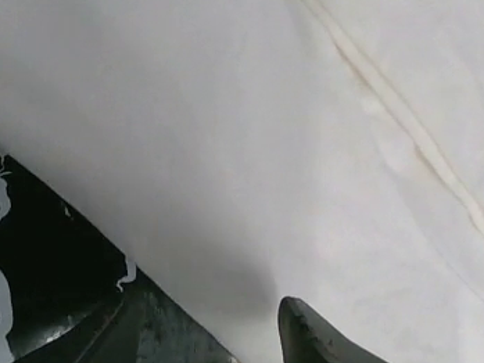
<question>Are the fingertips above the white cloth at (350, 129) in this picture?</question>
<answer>No.</answer>
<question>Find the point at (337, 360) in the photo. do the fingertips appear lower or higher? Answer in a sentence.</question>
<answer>In the photo, the fingertips appear higher than the point at (337, 360).</answer>
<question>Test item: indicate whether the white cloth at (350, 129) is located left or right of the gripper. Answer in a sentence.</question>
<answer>To bring the tool in line with the white cloth at (350, 129), nudge it right.</answer>
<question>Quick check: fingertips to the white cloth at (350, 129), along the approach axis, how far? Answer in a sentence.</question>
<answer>Along the gripper's pointing direction, the white cloth at (350, 129) lies ahead of the fingertips by 0.054 metres.</answer>
